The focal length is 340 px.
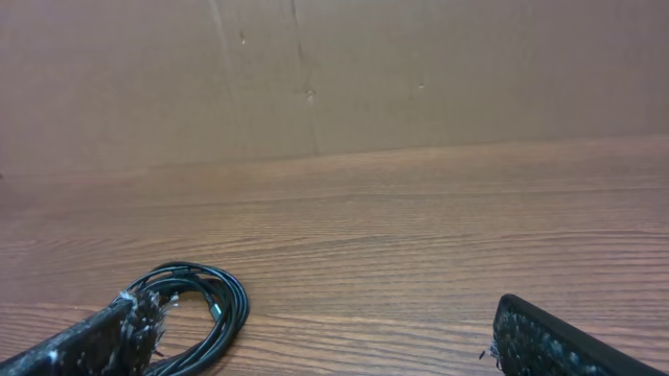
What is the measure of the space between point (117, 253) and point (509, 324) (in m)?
0.510

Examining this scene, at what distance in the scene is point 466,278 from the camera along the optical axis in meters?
0.330

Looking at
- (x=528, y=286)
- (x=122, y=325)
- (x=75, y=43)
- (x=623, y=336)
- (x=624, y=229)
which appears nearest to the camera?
(x=122, y=325)

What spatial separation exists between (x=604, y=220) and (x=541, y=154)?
6.99 inches

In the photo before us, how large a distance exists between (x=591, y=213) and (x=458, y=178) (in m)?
0.165

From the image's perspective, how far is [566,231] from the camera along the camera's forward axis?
1.201 ft

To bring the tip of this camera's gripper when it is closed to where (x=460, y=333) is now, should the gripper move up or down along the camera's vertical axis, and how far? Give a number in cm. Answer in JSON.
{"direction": "down", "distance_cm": 8.7}

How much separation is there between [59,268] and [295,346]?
1.219ft

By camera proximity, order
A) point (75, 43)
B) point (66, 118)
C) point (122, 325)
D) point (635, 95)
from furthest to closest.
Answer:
point (66, 118) → point (75, 43) → point (635, 95) → point (122, 325)

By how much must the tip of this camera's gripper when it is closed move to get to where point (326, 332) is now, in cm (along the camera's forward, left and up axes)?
(20.7, 0.4, -9.6)

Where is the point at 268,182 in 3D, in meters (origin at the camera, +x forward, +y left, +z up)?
(0.586, 0.109, 0.007)

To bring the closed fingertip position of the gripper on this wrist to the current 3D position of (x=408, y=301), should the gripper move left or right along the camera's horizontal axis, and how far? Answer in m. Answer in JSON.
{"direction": "right", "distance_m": 0.072}

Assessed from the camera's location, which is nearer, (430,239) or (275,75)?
(430,239)

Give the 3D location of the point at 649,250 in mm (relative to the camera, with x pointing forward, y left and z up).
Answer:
(326, -308, -62)

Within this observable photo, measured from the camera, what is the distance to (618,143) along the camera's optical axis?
51.7 centimetres

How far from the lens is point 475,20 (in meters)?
0.505

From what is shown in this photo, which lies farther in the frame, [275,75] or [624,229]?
[275,75]

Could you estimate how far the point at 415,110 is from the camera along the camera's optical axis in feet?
1.922

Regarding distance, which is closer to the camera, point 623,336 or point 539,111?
point 623,336

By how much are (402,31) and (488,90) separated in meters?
0.169

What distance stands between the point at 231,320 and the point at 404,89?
444 millimetres

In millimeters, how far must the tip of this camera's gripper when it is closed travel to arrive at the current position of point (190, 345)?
276

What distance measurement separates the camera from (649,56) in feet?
1.610

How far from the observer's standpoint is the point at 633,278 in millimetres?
301

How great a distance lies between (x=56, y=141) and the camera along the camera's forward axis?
753 mm

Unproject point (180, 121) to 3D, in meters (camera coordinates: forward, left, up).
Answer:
(0.675, 0.302, 0.129)

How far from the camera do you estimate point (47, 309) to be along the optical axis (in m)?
0.383
